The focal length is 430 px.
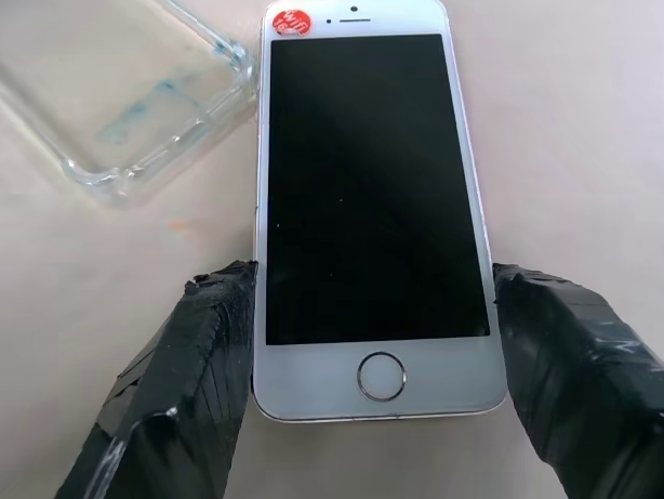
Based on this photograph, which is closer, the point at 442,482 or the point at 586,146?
the point at 442,482

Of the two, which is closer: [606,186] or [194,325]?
[194,325]

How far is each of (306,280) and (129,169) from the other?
0.204 feet

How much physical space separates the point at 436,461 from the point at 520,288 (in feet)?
0.14

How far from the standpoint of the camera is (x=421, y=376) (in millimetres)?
90

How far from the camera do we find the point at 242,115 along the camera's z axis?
0.418ft

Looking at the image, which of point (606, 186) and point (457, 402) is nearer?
point (457, 402)

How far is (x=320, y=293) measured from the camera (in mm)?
97

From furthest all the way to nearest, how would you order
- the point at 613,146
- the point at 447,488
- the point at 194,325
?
the point at 613,146 > the point at 447,488 > the point at 194,325

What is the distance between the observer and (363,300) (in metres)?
0.10

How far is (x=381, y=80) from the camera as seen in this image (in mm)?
120

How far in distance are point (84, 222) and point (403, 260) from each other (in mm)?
85

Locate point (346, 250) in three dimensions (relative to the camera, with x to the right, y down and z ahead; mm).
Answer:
(3, 0, 101)

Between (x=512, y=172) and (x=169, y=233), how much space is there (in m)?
0.10

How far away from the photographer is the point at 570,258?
111 millimetres

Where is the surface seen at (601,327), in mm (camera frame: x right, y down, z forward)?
(41, 12, 64)

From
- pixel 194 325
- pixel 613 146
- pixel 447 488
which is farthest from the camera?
pixel 613 146

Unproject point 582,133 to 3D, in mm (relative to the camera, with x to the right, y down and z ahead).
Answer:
(74, -34, 124)

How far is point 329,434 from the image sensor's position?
98 millimetres

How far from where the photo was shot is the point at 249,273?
0.311 ft

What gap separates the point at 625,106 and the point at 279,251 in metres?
0.11

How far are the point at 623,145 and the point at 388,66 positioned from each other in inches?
2.83

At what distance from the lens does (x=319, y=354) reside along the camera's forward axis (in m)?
0.09
